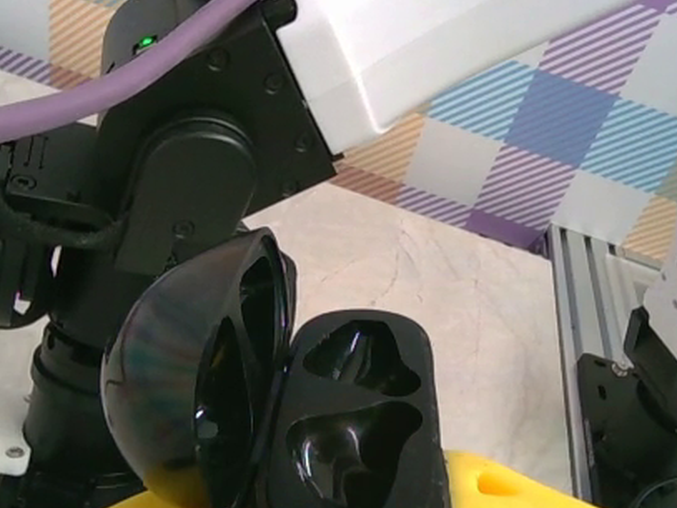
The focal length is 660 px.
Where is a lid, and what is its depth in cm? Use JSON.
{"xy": [192, 375], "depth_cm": 7.0}
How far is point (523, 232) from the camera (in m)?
0.767
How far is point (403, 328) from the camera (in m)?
0.100
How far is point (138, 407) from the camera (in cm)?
7.1
